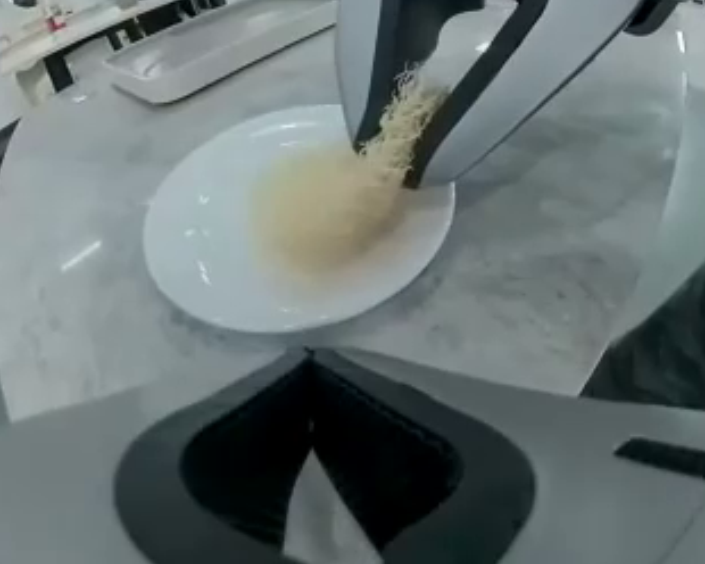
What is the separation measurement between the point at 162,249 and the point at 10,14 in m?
3.636

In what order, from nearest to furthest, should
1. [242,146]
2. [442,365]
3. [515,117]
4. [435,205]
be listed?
[515,117] < [442,365] < [435,205] < [242,146]

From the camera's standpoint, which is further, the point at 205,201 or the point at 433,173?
the point at 205,201

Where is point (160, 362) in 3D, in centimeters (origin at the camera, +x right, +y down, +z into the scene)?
(-7.3, 3.5, 12.5)

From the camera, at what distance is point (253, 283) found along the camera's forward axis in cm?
13.5

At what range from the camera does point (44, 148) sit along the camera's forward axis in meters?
0.240

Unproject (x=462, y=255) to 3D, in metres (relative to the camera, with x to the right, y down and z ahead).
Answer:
(0.046, -0.010, 0.143)

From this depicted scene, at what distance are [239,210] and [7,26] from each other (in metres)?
3.610

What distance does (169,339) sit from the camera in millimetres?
130

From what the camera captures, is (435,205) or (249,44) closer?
(435,205)

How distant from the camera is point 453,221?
153 millimetres

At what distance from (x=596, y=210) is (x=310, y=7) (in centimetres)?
45.7

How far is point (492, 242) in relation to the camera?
14.5 cm

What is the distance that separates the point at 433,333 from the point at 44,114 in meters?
0.504

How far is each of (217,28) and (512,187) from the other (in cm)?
47.1

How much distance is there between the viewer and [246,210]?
0.160 m

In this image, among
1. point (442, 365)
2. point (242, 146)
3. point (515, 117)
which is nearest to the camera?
point (515, 117)

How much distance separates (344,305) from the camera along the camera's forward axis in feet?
0.413

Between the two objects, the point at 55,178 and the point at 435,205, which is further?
the point at 55,178

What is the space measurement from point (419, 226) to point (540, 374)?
0.071m

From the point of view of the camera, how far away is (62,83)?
2.813ft

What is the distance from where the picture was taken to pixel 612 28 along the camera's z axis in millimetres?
72

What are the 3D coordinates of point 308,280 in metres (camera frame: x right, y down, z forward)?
(-0.017, 0.000, 0.135)
